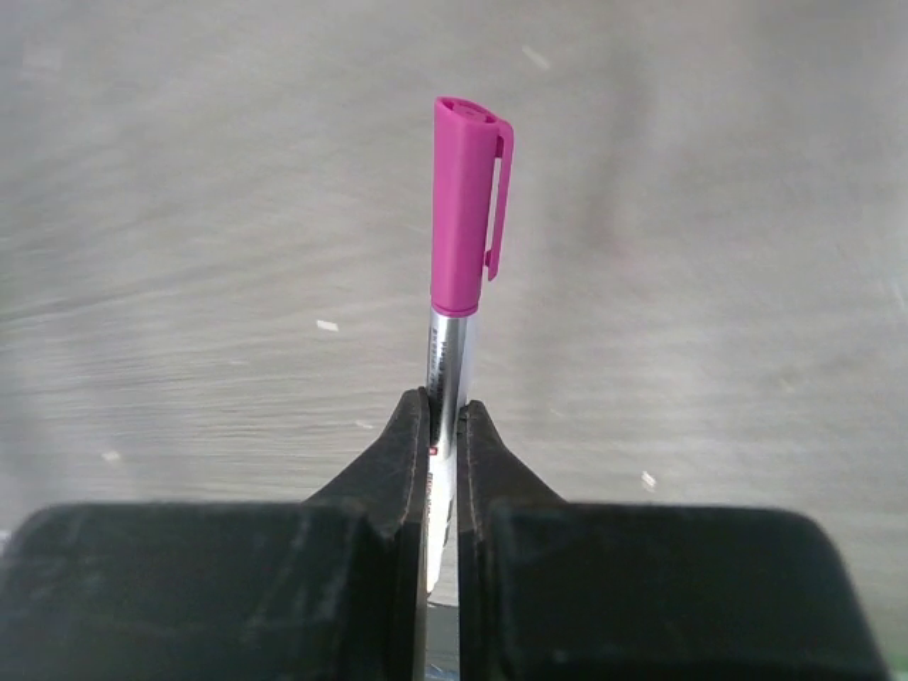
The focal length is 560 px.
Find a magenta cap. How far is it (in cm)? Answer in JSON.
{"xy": [474, 138], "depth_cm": 10.3}
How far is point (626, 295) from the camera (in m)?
0.24
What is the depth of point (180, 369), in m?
0.39
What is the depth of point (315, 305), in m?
0.32
